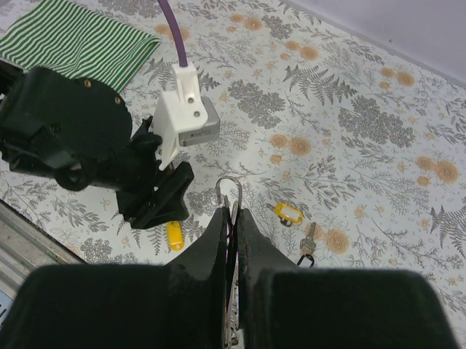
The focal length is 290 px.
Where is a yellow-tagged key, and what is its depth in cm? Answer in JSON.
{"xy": [173, 227], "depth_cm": 45.4}
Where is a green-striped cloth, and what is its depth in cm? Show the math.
Location: (62, 36)
Edge pixels: (15, 22), (136, 71)
Size in pixels = sqrt((136 - 15)^2 + (71 - 22)^2) = 131 px
True size ≈ 27.5 cm
Depth = focal length * true size / size in pixels = 290 * 27.5 / 131 = 60.9 cm
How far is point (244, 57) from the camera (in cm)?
60.7
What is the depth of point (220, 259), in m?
0.08
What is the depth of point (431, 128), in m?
0.56
